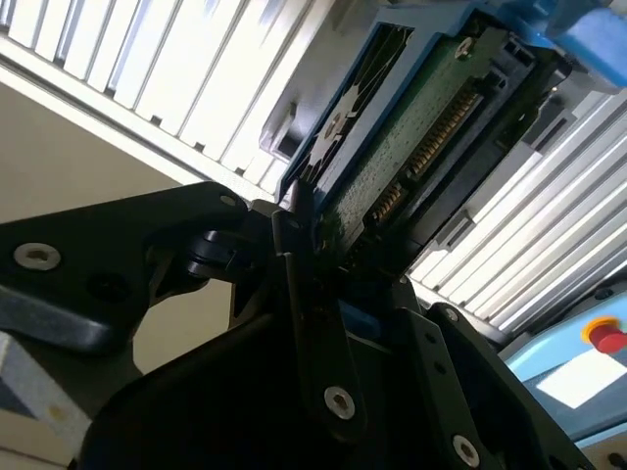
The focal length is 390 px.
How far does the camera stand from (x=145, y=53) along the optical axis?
0.998 feet

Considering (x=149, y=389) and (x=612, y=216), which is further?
(x=612, y=216)

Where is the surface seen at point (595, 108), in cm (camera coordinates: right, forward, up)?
(23.0, 31.2, 10.2)

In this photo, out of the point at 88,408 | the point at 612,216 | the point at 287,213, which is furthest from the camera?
the point at 612,216

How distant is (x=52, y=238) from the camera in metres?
0.073

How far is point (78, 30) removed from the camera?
29.7 cm

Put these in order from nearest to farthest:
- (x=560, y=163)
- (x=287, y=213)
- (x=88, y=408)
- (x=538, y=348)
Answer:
1. (x=88, y=408)
2. (x=287, y=213)
3. (x=560, y=163)
4. (x=538, y=348)

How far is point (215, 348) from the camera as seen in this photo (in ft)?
0.248

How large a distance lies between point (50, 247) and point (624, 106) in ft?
1.313

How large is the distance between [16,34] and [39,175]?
122 millimetres

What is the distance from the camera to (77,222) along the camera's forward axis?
3.11 inches

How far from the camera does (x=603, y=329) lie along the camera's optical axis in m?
0.377

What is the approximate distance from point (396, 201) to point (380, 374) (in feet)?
0.151

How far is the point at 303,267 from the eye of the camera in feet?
0.329

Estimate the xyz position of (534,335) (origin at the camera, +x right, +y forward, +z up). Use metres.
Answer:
(0.242, 0.418, -0.111)

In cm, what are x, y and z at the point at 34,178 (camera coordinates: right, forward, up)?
(-26.4, 36.6, 5.2)

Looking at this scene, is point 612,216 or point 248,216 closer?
point 248,216

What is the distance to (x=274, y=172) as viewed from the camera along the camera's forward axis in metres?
0.352

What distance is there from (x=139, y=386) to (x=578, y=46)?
0.104m

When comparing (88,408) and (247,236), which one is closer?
(88,408)

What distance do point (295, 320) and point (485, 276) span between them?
37.3 cm

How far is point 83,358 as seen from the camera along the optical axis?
2.54 inches
